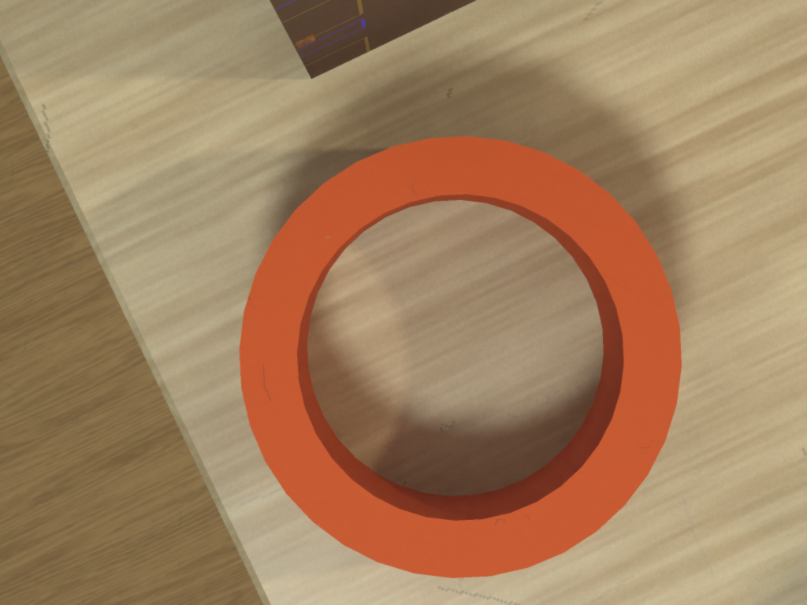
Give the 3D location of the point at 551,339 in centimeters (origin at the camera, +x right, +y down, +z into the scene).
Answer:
(3.8, 0.9, 51.3)

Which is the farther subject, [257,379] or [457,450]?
[457,450]

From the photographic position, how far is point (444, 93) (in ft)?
1.68

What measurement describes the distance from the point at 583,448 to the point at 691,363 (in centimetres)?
4.7

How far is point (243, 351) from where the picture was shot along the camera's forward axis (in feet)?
1.53

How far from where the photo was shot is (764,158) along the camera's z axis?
51.2 centimetres

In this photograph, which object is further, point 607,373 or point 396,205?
point 607,373

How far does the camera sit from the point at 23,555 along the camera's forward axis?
4.239 feet

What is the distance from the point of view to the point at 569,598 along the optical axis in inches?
20.26

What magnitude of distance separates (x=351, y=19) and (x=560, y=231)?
7.8 centimetres

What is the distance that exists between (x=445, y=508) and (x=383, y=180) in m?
0.08

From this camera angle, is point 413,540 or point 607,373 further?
point 607,373

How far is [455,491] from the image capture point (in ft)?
1.69

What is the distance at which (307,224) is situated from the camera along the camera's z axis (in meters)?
0.46

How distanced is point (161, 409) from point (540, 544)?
845mm

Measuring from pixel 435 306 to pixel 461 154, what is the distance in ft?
0.20

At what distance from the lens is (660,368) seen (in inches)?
18.31

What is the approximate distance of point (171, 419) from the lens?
4.232 ft

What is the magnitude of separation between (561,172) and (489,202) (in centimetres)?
4.4

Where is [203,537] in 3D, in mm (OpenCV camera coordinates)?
(-129, 152, 1292)

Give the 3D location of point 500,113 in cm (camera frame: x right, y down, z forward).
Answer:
(2.5, -4.8, 51.2)
